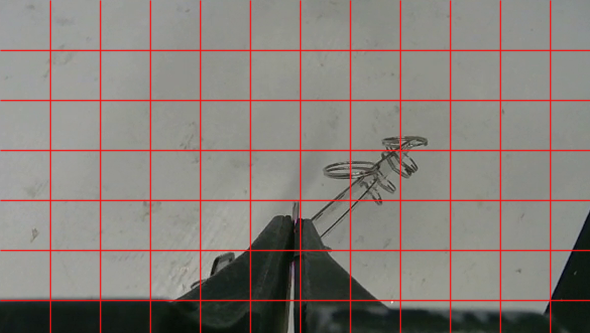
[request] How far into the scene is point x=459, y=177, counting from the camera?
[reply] 400 millimeters
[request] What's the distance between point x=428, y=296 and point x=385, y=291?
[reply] 39 millimeters
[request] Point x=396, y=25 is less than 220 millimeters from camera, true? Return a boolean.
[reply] false
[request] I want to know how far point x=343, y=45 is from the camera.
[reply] 416 millimeters
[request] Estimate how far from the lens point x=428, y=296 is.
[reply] 378 millimeters
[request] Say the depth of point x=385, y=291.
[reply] 377 millimeters
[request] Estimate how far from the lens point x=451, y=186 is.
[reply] 398 millimeters
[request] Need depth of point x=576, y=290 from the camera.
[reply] 387 millimeters
